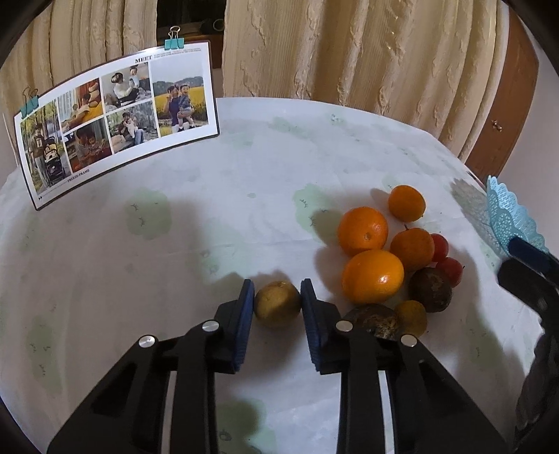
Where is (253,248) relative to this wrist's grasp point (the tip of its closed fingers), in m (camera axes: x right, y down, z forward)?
(-0.018, -0.022, 0.027)

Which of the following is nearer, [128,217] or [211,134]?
[128,217]

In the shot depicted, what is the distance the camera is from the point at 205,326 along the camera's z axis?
3.00 inches

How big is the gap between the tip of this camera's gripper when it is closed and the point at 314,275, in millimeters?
32

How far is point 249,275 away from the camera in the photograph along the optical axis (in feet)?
0.467

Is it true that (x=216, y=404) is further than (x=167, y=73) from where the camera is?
No

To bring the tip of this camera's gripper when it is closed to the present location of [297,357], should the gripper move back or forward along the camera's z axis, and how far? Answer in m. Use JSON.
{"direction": "back", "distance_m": 0.021}

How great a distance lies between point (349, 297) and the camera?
0.415ft

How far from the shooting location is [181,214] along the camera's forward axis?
0.171 m

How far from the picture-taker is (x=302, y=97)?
19.25 inches

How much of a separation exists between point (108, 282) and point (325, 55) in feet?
2.351

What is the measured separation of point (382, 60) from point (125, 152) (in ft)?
2.311

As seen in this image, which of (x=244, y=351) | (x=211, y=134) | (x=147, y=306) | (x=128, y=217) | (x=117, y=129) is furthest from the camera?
(x=211, y=134)

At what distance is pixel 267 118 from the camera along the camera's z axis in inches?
12.68

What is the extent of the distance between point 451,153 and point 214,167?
1.954 ft

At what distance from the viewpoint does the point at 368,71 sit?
1.654ft

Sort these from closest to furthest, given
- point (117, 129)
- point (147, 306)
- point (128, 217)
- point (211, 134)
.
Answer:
point (147, 306) → point (128, 217) → point (117, 129) → point (211, 134)

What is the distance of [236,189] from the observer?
198 mm

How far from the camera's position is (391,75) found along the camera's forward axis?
46.0 centimetres

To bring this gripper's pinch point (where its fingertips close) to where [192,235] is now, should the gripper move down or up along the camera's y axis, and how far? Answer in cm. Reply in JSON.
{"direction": "up", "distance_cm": 3.1}

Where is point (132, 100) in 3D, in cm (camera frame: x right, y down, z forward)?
(-17.5, -15.7, 17.9)

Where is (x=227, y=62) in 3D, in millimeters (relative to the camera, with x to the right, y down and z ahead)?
(-123, -414, 400)

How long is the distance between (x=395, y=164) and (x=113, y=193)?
374mm

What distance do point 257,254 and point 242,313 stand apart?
0.068m

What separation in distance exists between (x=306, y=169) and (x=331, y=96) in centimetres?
46.0

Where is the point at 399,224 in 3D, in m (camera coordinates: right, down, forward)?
(0.124, -0.007, 0.195)

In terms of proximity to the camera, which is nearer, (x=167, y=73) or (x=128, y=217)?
(x=128, y=217)
